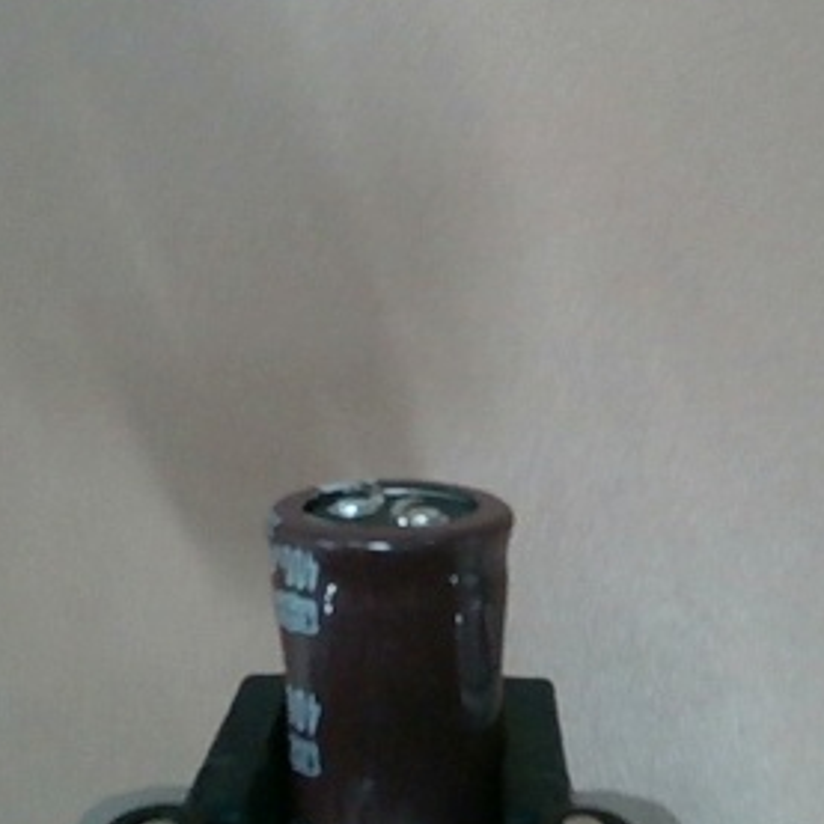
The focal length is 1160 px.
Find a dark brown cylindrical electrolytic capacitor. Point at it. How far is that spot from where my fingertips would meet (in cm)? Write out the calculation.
Where the fingertips would meet: at (395, 784), depth ~ 16.4 cm
Dark brown cylindrical electrolytic capacitor: at (388, 566), depth ~ 12.4 cm
Ahead = object depth - fingertip depth = 12.4 - 16.4 = -4.0 cm
Right of the fingertips ~ 0.2 cm
Down from the fingertips ~ -3.9 cm
Straight-line distance = sqrt(ahead**2 + right**2 + down**2) = sqrt((-4.0)**2 + 0.2**2 + (-3.9)**2) = 5.6 cm
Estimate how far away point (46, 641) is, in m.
0.205
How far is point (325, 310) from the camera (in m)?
0.199
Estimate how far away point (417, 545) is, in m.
0.125
